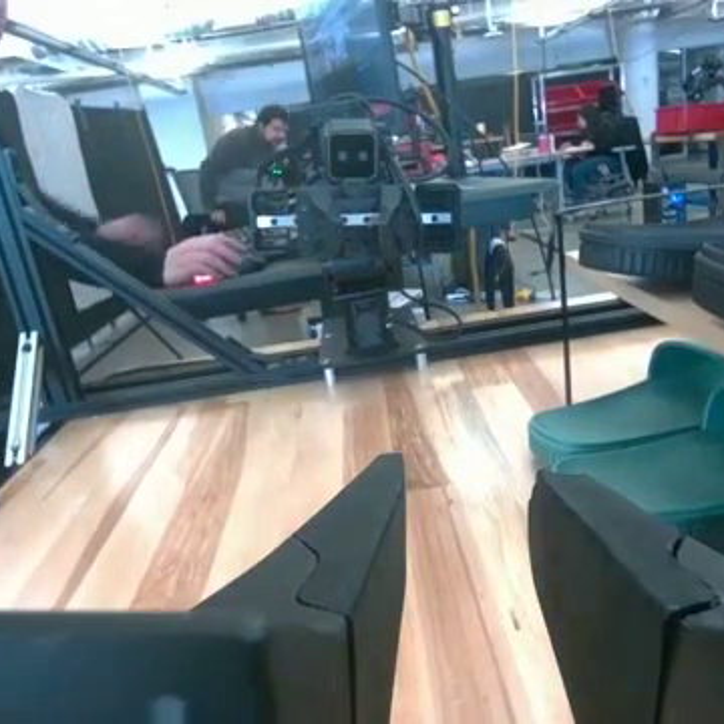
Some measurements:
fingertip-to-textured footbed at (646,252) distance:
275 mm
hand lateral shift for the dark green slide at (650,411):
right 174 mm
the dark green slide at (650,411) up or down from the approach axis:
down
